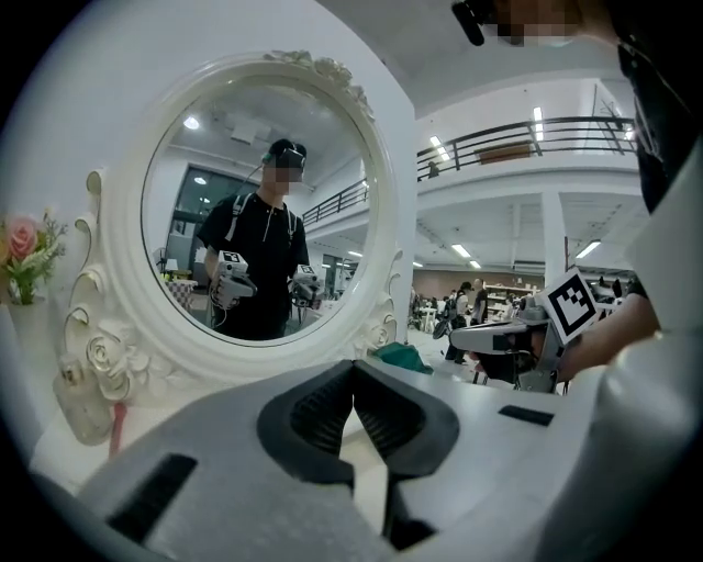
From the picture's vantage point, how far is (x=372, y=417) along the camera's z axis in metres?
0.081

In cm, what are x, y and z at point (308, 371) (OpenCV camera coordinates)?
(-2.7, 5.5, 9.1)

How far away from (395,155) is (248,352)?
0.645 m

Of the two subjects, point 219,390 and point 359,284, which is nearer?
point 219,390

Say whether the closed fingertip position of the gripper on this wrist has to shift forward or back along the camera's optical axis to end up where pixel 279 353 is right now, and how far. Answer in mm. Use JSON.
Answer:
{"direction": "forward", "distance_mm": 133}

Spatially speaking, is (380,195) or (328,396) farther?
(380,195)

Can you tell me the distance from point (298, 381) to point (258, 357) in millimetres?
194

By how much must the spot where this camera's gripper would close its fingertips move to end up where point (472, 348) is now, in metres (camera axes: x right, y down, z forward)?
(0.149, 0.037, 0.071)

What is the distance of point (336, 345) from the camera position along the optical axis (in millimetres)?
309

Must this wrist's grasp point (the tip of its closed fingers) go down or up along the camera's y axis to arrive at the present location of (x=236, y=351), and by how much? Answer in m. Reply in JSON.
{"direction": "down", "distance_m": 0.052}

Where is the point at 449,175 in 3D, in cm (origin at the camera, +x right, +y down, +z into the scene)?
(154.7, -167.3, 217.4)

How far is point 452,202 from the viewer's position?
222.9cm

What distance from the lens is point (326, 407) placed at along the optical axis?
7.6 centimetres

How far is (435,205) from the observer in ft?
8.099

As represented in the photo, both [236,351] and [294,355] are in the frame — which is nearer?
[236,351]

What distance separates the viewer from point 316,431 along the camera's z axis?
6.5 cm

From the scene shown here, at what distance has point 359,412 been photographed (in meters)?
0.094

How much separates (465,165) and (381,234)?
3.055 metres

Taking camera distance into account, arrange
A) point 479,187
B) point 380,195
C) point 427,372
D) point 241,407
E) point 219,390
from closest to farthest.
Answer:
point 241,407 < point 219,390 < point 427,372 < point 380,195 < point 479,187

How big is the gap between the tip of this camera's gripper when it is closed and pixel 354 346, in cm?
26.7

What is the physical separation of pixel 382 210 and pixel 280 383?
422 millimetres

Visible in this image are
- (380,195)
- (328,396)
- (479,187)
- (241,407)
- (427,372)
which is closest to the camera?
(241,407)

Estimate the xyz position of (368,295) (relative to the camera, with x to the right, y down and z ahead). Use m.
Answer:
(0.034, 0.035, 0.359)

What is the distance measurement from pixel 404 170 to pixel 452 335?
0.549 m

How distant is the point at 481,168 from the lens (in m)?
1.757

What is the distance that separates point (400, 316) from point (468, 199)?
2.499 metres

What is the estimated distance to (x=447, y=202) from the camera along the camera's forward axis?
229.2 centimetres
